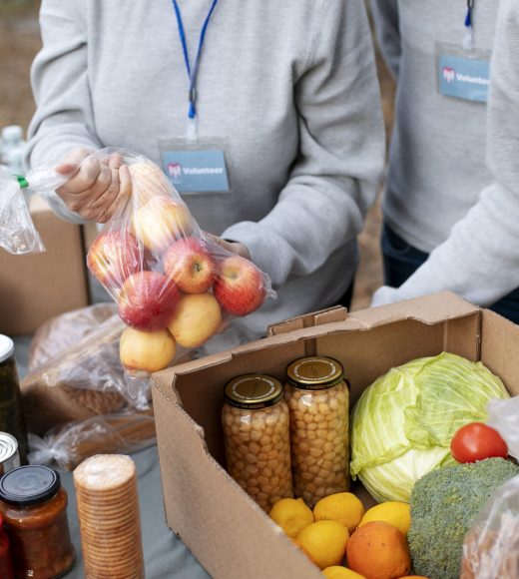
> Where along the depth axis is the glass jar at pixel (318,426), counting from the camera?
1.53 metres.
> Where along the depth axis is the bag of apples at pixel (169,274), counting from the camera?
1.47 metres.
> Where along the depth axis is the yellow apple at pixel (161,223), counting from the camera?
1.51 metres.
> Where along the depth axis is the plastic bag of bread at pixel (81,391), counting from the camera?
1.71 metres.
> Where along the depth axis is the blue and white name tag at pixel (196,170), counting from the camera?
1.80 metres.
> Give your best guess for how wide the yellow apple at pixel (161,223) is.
0.07 metres.
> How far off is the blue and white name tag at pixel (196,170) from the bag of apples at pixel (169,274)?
0.36 metres.
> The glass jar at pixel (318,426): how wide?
0.07 metres.
